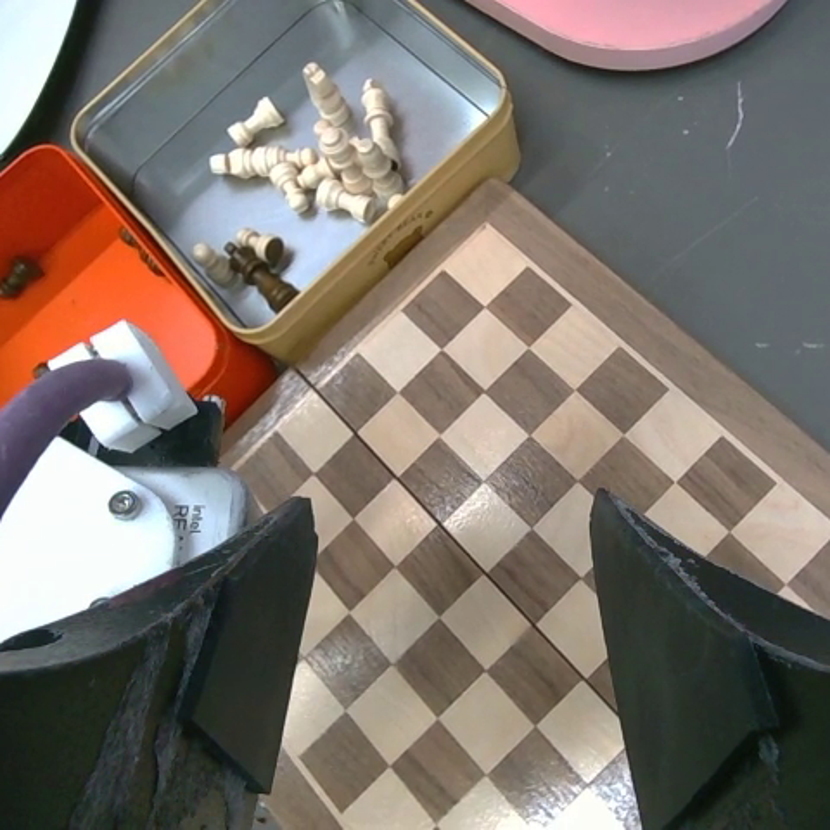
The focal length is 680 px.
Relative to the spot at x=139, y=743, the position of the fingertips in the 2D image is higher.
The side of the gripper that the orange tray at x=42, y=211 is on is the left.
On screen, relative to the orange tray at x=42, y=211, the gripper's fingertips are lower.
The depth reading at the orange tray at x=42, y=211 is 39.8 cm.
